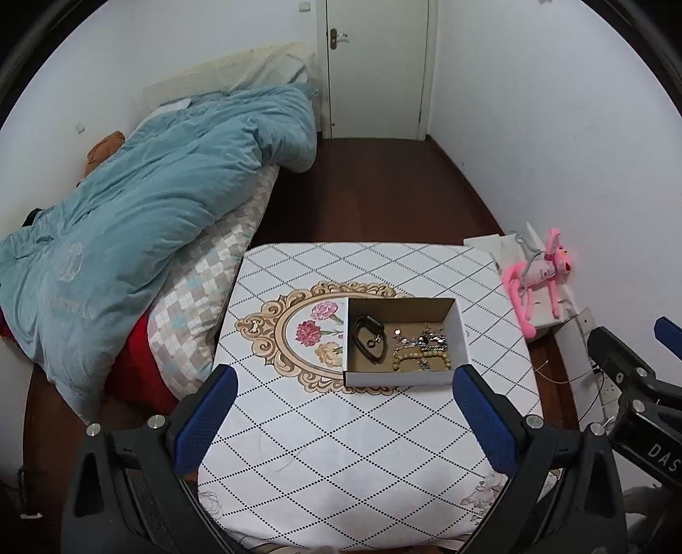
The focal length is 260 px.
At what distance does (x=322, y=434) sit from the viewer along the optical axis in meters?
0.33

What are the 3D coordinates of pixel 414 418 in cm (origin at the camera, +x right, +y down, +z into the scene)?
(10.4, 18.9, 34.1)

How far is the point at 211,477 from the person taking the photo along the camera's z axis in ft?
0.91

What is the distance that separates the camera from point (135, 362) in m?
0.37

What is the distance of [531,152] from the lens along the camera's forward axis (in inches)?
30.87

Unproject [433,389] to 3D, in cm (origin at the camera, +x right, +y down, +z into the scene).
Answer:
(13.9, 15.5, 36.7)

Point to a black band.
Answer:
(369,343)

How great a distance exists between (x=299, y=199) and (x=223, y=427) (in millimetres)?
1335

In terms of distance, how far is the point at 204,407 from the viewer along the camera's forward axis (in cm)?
7.7

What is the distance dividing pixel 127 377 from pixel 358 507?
0.51 meters

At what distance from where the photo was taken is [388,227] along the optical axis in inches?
50.66

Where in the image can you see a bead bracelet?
[420,360]

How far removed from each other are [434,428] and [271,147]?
84.1cm

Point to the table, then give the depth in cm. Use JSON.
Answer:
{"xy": [341, 448], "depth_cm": 31.8}

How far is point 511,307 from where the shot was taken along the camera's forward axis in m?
0.45

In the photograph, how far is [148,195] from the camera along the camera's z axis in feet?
1.29

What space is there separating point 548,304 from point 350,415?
2.751ft

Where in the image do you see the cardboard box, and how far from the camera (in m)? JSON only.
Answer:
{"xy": [405, 377], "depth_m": 0.339}

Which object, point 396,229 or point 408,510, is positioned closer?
point 408,510

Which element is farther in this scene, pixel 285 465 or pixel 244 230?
pixel 244 230

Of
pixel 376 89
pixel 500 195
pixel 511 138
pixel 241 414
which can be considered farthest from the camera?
pixel 376 89
